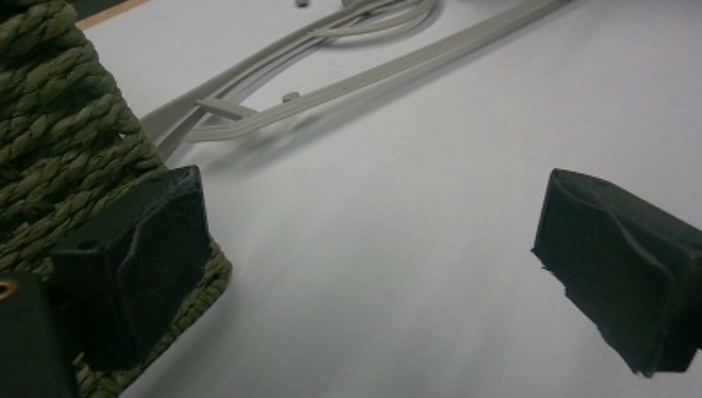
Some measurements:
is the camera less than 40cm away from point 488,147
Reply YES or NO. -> YES
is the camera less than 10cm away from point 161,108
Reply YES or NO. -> NO
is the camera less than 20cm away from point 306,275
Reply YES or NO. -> YES
